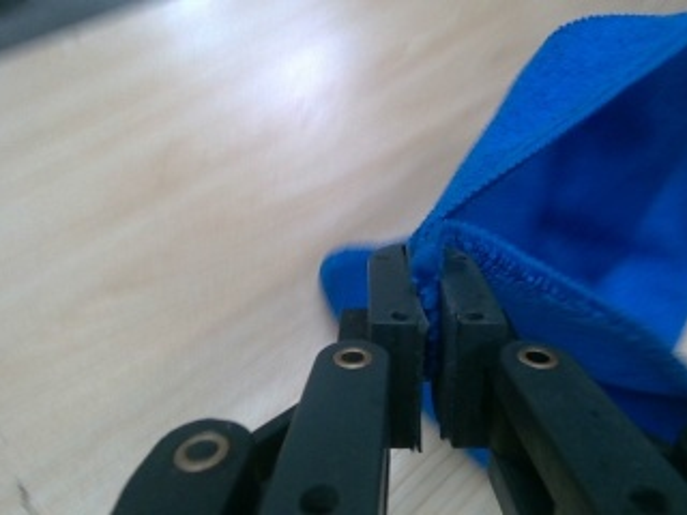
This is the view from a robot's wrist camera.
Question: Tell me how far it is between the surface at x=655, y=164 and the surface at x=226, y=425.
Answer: roughly 8.3 inches

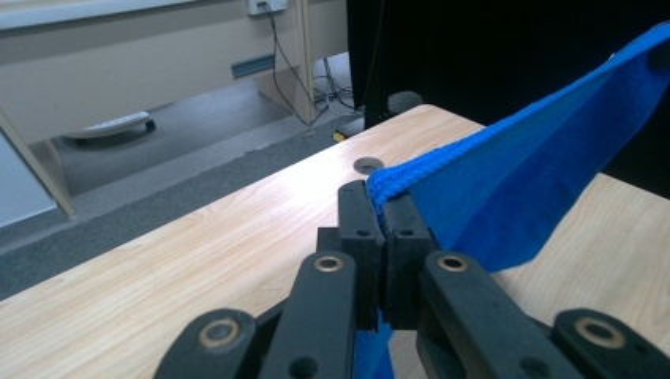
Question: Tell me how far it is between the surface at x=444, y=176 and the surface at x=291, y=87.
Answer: roughly 71.6 inches

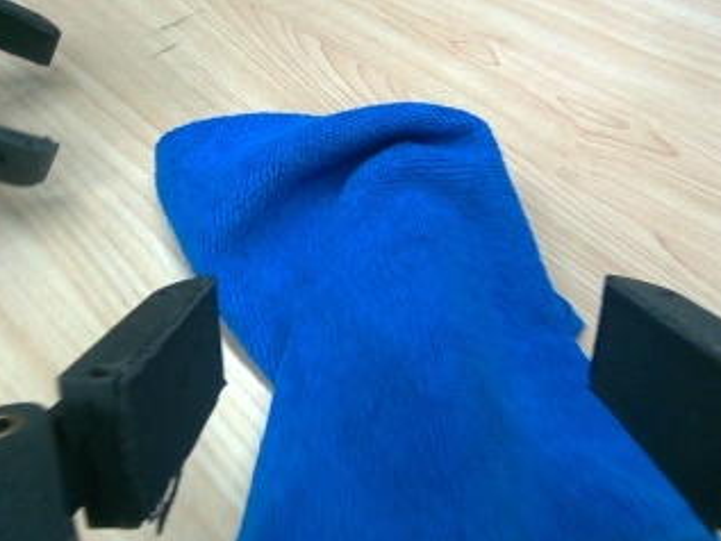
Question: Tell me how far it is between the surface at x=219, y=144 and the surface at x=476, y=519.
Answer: roughly 6.3 inches

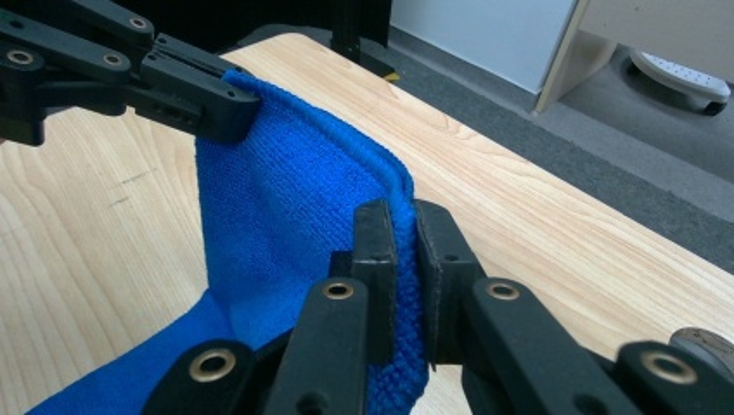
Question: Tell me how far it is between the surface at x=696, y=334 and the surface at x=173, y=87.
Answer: roughly 13.1 inches

